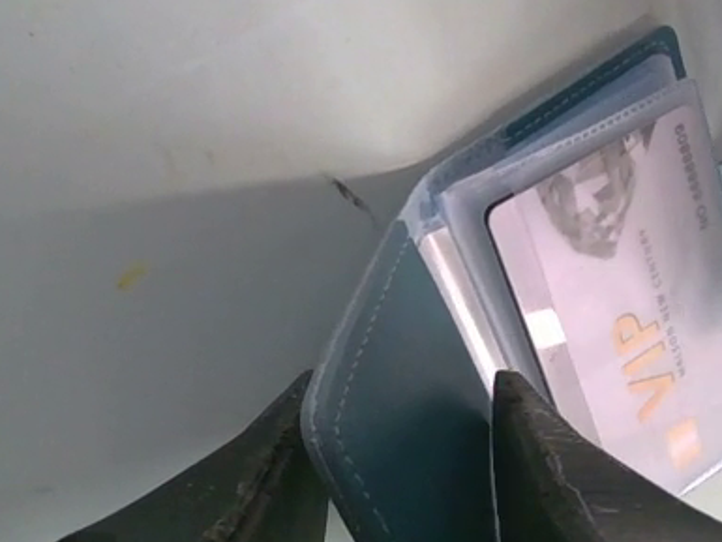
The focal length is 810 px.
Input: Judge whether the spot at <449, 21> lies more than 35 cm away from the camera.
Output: No
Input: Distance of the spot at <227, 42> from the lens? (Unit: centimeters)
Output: About 13.9 cm from the camera.
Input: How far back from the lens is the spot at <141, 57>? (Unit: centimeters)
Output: Estimated at 13.3 cm.
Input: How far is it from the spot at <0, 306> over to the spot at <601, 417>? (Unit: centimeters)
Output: ~12.1 cm
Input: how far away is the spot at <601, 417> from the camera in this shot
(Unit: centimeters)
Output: Close to 17.4 cm.
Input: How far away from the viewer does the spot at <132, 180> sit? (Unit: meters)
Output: 0.133 m or so.
